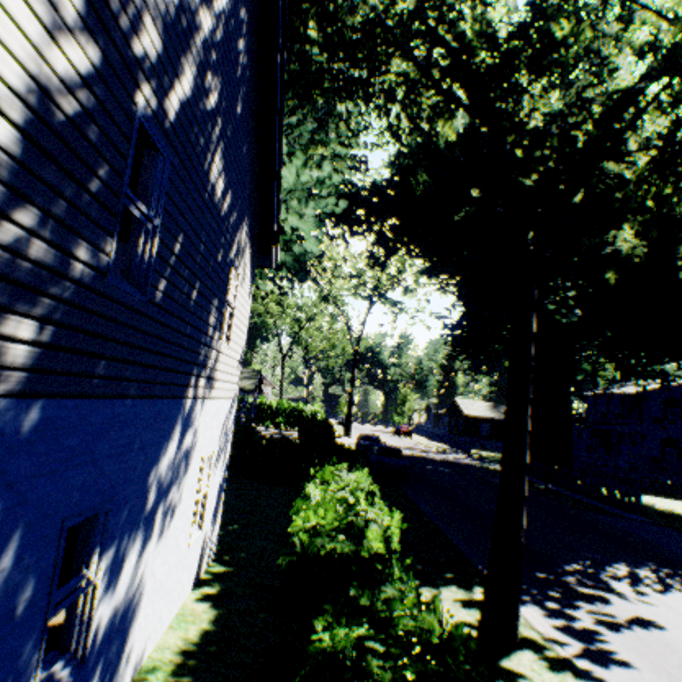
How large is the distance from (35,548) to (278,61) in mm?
8777

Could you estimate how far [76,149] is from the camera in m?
3.39

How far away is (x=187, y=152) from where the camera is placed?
589 centimetres

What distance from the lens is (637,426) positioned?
4997cm

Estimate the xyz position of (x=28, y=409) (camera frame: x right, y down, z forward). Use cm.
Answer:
(-205, 45, 321)

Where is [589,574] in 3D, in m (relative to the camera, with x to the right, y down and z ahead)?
(6.66, 6.39, 15.35)

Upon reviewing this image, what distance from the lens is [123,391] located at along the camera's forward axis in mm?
4831

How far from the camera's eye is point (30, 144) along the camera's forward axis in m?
2.86

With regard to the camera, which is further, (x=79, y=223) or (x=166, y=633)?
(x=166, y=633)

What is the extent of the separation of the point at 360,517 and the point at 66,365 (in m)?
5.07

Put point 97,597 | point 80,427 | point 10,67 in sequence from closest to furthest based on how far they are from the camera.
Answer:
point 10,67
point 80,427
point 97,597

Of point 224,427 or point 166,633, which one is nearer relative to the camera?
point 166,633

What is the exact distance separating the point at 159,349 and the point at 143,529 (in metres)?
2.17

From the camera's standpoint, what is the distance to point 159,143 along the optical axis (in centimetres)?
493

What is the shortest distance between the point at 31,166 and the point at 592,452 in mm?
62432

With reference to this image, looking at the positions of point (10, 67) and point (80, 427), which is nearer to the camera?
point (10, 67)

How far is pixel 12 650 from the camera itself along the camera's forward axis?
3.38 meters

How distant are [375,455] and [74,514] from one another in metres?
26.5

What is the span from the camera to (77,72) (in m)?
3.29

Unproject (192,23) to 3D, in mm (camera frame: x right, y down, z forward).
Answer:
(-1646, -3460, 5487)

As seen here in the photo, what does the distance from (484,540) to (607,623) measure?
6130 millimetres

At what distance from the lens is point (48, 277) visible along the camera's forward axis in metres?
3.24

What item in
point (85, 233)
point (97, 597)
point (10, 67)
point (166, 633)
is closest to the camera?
point (10, 67)
